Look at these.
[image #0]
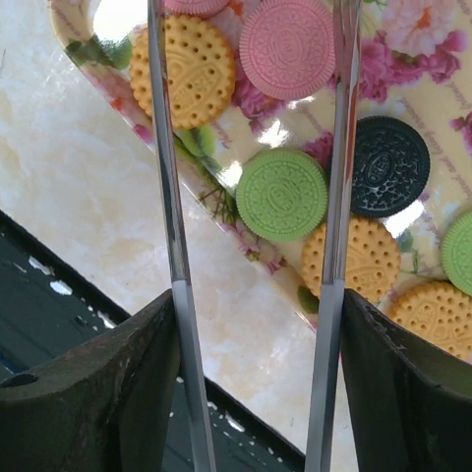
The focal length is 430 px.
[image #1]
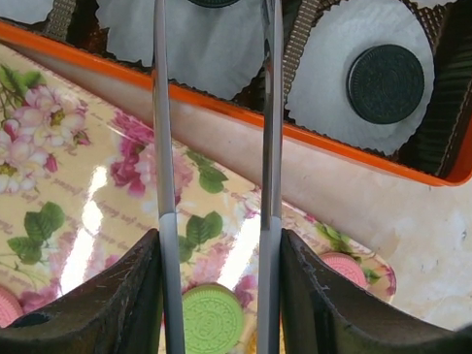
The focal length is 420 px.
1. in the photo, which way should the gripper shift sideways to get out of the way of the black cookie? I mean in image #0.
left
